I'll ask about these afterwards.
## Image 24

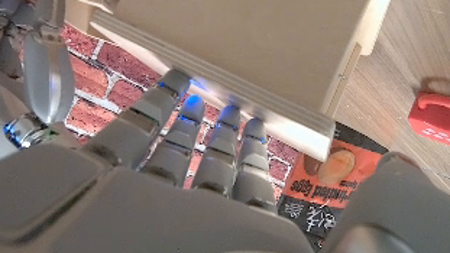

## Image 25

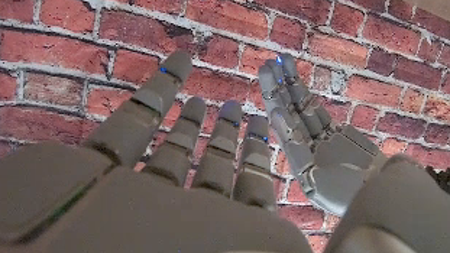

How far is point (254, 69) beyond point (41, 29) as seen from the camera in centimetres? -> Around 11.3 centimeters.
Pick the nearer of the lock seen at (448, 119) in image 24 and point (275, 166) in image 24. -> The lock seen at (448, 119) in image 24.
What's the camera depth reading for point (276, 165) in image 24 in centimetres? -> Around 124.5 centimeters.
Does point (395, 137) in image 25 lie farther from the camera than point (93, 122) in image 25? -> Yes.
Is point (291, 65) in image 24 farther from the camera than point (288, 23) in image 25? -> No.
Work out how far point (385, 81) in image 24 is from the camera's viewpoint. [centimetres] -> Around 34.4 centimeters.
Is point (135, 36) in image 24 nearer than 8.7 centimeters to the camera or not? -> No.
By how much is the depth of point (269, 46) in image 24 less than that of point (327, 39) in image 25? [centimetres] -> 61.2 centimeters.
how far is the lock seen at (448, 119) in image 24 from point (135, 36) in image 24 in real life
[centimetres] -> Around 29.5 centimeters.
